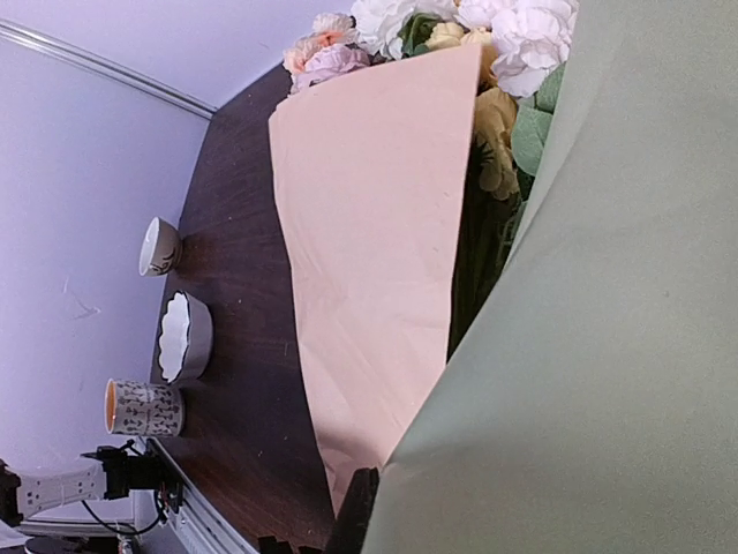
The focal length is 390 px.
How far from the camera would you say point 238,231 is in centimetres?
53.4

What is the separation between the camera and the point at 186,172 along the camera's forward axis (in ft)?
2.732

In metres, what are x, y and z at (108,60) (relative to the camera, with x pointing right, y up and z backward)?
(-0.599, 0.482, -0.648)

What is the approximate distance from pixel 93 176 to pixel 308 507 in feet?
2.545

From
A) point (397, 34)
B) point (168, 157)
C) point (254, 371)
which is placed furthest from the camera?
point (168, 157)

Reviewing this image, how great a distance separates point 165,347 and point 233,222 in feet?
0.736

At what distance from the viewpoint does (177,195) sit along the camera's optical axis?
81.9 centimetres

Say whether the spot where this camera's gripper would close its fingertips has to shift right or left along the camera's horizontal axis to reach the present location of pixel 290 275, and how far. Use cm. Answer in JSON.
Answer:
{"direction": "left", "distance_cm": 9.3}

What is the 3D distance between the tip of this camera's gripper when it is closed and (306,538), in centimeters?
30.5

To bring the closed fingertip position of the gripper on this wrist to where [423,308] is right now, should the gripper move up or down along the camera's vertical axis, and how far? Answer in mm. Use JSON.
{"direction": "up", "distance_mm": 39}

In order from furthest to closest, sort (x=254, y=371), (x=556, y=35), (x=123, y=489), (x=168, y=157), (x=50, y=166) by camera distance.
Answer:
(x=168, y=157) > (x=50, y=166) > (x=123, y=489) > (x=254, y=371) > (x=556, y=35)

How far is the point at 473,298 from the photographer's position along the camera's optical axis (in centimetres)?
22.5

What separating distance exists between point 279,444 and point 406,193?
0.301m

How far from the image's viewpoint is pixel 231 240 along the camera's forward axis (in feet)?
1.787

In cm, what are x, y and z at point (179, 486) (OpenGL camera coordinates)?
(-31.2, -33.8, -50.8)

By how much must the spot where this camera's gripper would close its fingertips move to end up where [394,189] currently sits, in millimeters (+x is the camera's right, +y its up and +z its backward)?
(9, 98, -104)

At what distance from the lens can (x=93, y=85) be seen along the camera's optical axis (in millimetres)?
647

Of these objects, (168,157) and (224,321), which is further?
(168,157)

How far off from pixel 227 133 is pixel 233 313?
1.283 ft

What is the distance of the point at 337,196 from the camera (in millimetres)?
227

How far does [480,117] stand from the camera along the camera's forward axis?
20.8 cm

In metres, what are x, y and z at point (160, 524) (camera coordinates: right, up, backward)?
(-0.402, -0.470, -0.555)

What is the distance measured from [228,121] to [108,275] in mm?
413

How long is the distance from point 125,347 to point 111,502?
373mm

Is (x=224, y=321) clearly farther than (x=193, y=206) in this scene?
No

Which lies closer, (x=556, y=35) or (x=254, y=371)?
(x=556, y=35)

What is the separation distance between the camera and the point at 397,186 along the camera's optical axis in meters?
0.196
